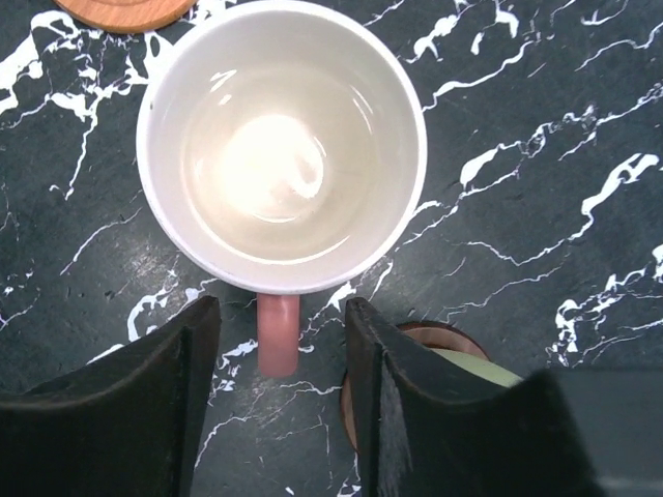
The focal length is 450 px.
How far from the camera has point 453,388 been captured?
74mm

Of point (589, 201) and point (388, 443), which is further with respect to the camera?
point (589, 201)

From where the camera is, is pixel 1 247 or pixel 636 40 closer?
pixel 1 247

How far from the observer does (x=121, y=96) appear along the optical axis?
0.219 meters

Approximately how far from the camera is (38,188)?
8.53 inches

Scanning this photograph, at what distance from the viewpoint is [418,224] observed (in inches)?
9.71

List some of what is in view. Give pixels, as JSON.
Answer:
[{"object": "pink cup", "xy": [283, 144]}]

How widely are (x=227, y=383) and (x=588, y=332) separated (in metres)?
0.208

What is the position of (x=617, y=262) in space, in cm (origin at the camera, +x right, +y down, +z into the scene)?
(16.3, 0.8, 26.5)

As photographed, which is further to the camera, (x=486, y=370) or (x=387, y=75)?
(x=486, y=370)

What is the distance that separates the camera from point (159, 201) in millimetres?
125

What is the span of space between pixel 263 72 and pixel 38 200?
0.491 feet

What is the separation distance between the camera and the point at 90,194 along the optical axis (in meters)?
0.220

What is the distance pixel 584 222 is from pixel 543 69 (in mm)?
87

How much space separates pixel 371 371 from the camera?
0.096m

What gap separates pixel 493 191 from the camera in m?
0.251

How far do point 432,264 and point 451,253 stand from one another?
0.012 m

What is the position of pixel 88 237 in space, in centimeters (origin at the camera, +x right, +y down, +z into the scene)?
(-12.5, -0.6, 22.2)
